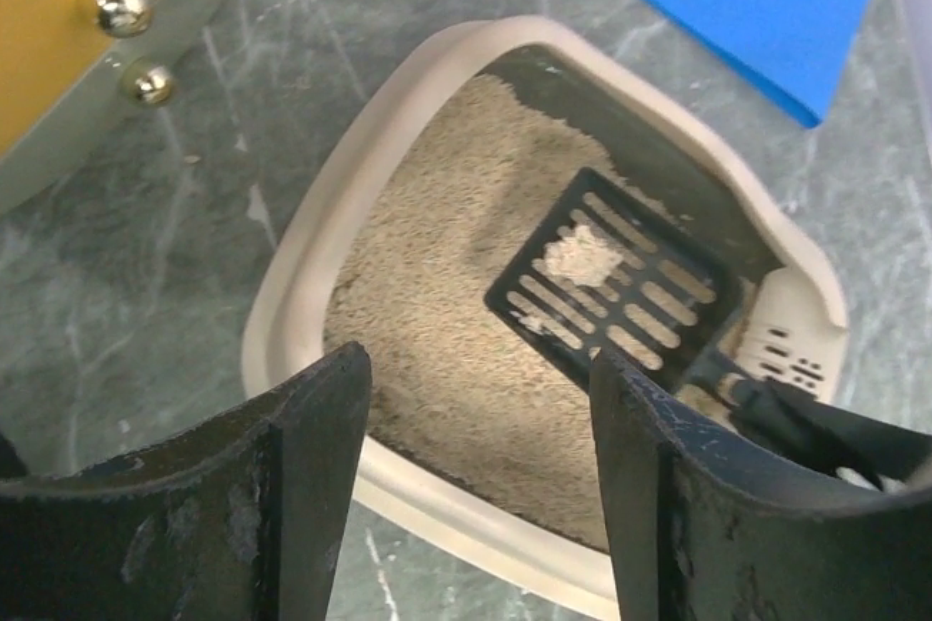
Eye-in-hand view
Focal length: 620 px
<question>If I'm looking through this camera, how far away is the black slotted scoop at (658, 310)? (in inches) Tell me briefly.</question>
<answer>Its depth is about 13.5 in.</answer>
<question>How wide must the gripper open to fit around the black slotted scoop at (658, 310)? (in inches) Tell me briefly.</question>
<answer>It measures about 4.2 in.</answer>
